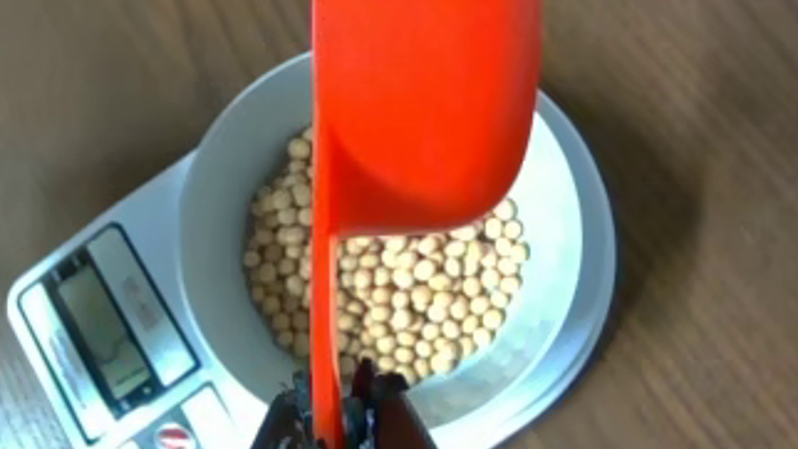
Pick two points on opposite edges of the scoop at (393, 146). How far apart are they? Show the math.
Real span ≈ 2.6 cm
Endpoints: (317, 146), (525, 147)
Apparent span = √((525 − 317)² + (147 − 146)²) = 208 px
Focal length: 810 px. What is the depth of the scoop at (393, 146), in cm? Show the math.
Distance = focal length × real span ÷ apparent span = 810 × 2.6 ÷ 208 = 10.1 cm
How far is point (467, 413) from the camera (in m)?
0.218
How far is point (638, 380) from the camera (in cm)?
28.8
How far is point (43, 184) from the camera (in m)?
0.348
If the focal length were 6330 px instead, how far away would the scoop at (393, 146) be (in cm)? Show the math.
Distance = focal length × real span ÷ apparent span = 6330 × 2.6 ÷ 208 = 79.1 cm
